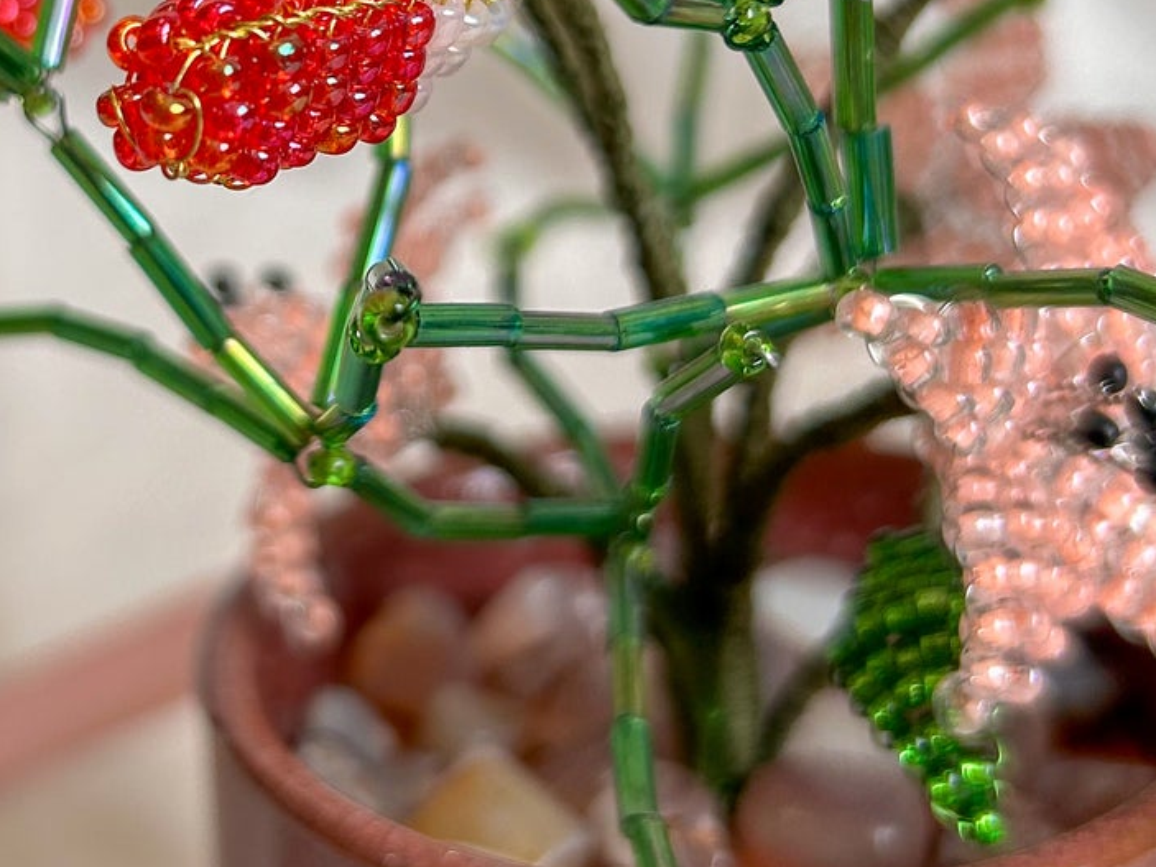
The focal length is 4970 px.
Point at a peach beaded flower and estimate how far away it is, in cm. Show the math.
Location: (1035, 390)
Opposite edges: (990, 41), (1035, 695)
Span in the image = √((1035 − 990)² + (695 − 41)²) = 656 px
Actual span ≈ 4.1 cm
Depth = focal length × actual span ÷ span in the image = 4970 × 4.1 ÷ 656 = 31.1 cm
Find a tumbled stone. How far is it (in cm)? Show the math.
Location: (829, 811)
Opposite edges: (730, 821), (928, 802)
Span in the image = √((928 − 730)² + (821 − 802)²) = 199 px
Actual span ≈ 1.4 cm
Depth = focal length × actual span ÷ span in the image = 4970 × 1.4 ÷ 199 = 35.0 cm
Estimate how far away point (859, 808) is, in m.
0.340
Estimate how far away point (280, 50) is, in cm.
27.3
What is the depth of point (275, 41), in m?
0.273
